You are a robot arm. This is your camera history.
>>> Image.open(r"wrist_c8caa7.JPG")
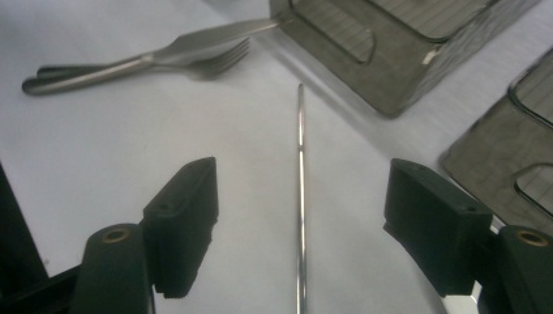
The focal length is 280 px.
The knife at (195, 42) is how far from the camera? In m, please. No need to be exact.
0.23 m.

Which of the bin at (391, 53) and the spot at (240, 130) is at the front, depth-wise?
The bin at (391, 53).

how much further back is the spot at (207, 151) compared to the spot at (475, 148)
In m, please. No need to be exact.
0.05 m.

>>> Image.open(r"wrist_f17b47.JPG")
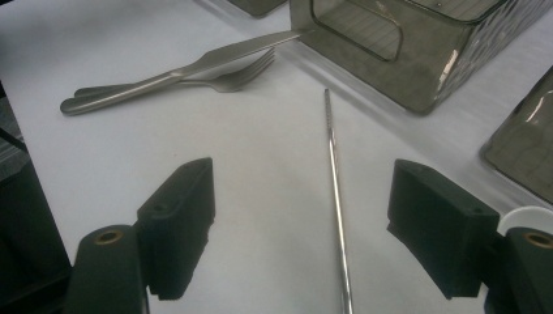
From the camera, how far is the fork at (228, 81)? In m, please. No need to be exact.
0.25 m.

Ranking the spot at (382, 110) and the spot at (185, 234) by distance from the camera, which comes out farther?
The spot at (382, 110).

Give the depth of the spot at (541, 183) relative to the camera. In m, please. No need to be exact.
0.16 m.

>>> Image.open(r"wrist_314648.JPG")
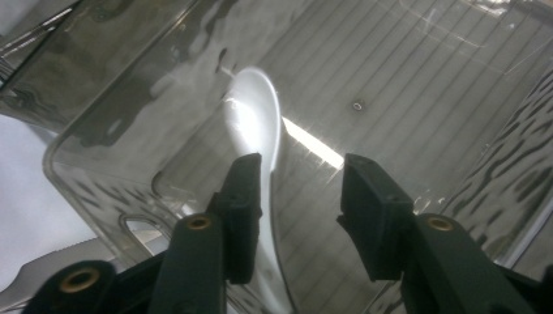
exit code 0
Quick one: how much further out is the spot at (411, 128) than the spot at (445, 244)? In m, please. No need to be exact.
0.11 m.

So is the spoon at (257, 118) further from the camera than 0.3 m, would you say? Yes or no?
No.

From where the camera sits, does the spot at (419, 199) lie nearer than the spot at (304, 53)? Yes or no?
Yes.

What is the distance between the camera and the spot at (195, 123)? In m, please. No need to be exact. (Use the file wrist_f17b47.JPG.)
0.23 m.

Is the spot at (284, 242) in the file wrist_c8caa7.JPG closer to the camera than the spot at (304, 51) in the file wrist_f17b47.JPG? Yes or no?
Yes.

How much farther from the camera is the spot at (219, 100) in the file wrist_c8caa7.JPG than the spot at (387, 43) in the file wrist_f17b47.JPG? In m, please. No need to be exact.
0.04 m.

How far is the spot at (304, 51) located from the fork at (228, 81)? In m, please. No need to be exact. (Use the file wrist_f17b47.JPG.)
0.08 m.

